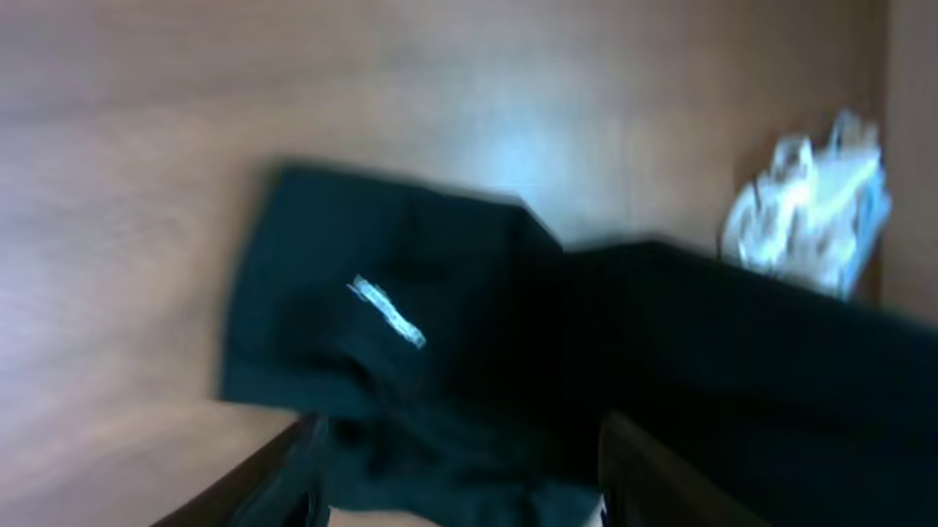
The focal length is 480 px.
If I wanted my jaws lined up with the dark cloth near (809, 401), how far would I slide sideways?
0.159 m to the right

If we only count the gripper's forward direction, how far is the dark cloth near (809, 401) from the fingertips?
Approximately 0.098 m

